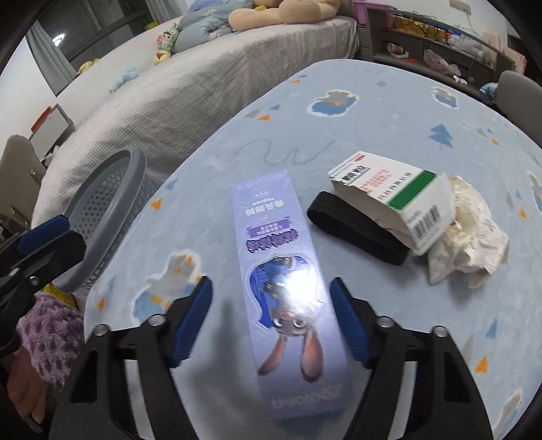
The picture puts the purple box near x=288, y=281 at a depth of 104 mm.
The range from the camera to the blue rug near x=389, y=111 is 206 mm.
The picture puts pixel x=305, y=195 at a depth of 168 mm.
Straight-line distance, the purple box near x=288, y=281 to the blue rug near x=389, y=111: 249 mm.
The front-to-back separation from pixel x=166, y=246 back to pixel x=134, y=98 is 183 mm.
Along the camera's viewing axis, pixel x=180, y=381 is 110 mm out.
